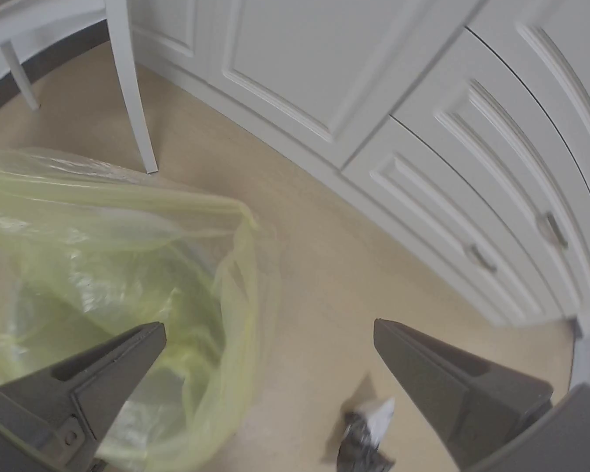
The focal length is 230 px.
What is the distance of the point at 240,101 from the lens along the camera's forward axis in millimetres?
469

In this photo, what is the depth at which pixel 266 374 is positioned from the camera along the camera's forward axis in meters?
0.390

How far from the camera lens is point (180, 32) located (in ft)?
1.179

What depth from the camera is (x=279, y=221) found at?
0.503 metres

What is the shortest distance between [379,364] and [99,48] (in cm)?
131.4

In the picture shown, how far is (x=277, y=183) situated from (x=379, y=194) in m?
0.240

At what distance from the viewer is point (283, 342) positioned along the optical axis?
0.422m

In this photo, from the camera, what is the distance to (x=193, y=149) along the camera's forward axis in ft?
1.586

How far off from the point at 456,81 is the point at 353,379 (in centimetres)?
56.2

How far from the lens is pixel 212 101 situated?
515 mm

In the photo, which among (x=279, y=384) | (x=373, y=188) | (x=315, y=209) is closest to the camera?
(x=279, y=384)

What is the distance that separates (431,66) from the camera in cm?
25.0

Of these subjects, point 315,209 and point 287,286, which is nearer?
point 287,286

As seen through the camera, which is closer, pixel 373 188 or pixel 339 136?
pixel 339 136

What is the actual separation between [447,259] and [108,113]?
3.209 feet

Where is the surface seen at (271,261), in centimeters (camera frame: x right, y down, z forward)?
(-4.7, 5.3, 46.5)

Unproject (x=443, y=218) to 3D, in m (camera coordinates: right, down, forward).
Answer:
(0.325, -0.031, 0.455)

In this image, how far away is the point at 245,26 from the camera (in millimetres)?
311

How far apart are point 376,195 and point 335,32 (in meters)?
0.342

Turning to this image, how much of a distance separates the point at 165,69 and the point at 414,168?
694 mm

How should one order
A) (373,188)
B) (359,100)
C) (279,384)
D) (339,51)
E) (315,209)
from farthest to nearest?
(315,209) > (373,188) > (279,384) > (359,100) > (339,51)

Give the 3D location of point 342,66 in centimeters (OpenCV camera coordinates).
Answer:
(8.6, -27.5, 31.5)

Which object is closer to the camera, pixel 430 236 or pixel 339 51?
pixel 339 51
